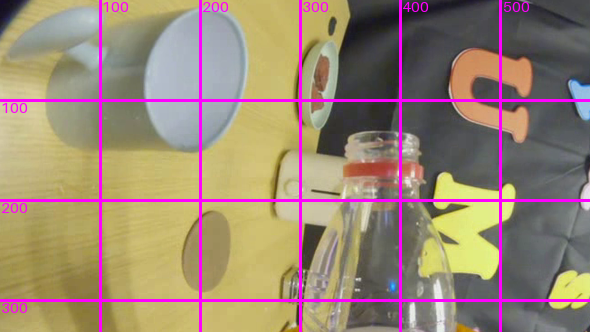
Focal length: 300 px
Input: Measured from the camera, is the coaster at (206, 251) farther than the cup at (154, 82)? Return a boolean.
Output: True
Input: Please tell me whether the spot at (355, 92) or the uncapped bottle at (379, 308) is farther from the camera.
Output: The spot at (355, 92)
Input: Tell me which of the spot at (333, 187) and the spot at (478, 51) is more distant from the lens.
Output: The spot at (478, 51)
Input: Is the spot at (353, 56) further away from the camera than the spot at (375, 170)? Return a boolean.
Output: True
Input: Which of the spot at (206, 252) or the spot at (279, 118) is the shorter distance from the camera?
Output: The spot at (206, 252)
